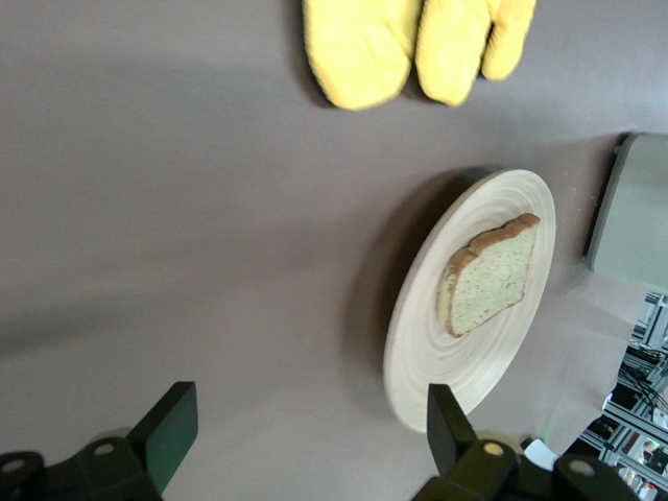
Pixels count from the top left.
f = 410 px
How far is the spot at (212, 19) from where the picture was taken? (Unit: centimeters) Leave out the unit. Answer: 21.1
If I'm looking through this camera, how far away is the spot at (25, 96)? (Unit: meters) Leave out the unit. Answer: 0.173
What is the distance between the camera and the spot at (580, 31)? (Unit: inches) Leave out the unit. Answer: 18.3
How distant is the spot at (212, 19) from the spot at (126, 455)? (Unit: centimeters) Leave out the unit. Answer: 20.6
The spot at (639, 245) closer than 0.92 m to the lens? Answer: yes
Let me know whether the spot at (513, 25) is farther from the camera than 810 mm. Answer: no
